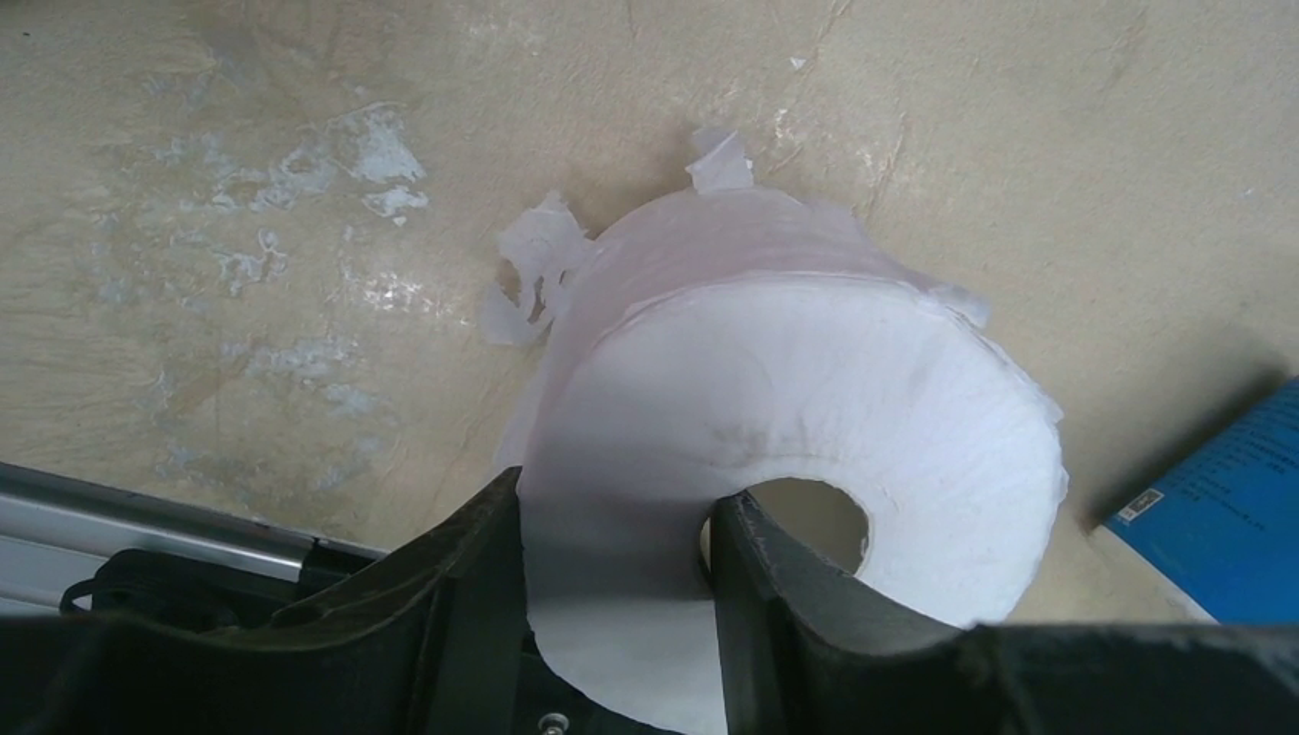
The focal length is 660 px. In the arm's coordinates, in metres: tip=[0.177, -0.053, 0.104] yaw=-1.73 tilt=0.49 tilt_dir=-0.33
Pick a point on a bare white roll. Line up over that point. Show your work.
Bare white roll: pixel (760, 359)
Where the gripper would land: (625, 479)
Gap right in the image ≈ 0.023 m
Gap up in the image ≈ 0.036 m
Image right, in the arm's axes = (cos(yaw), sin(yaw)) = (cos(-1.73), sin(-1.73)) = (-0.159, -0.987)
Image up, in the arm's axes = (-sin(yaw), cos(yaw)) = (0.987, -0.159)
Move = gap right × image right + gap up × image up = 0.023 × (-0.159, -0.987) + 0.036 × (0.987, -0.159) = (0.032, -0.028) m
New position = tip + move = (0.177, -0.053) + (0.032, -0.028) = (0.209, -0.081) m
Length of the move = √(0.032² + (-0.028)²) = 0.043 m
Lined up before moving (within 0.02 m)? 0.043 ≥ 0.02, so no
